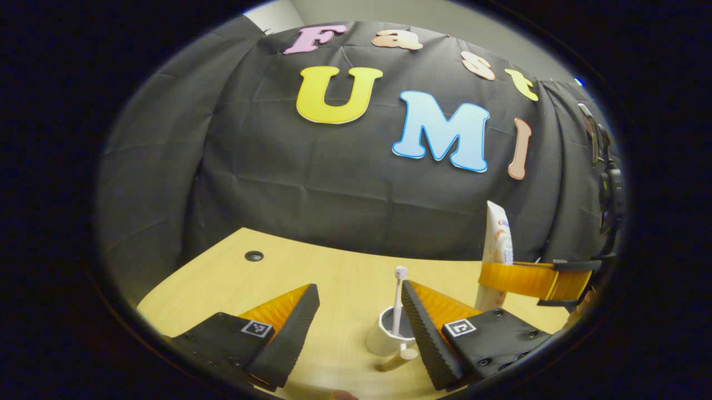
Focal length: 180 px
**Need to know the nearer one: pixel (226, 206) or pixel (420, 283).**
Pixel (420, 283).

**Estimate depth: pixel (331, 272). Round it.**
44 cm.

**What distance separates the wooden desktop at (334, 278) from the camera? Round it.**
42 cm.

**checking depth order, pixel (361, 335) or pixel (276, 99) nearer the camera?**
Pixel (361, 335).

**Tell me the distance from the viewpoint to pixel (331, 195). Round it.**
68 cm.

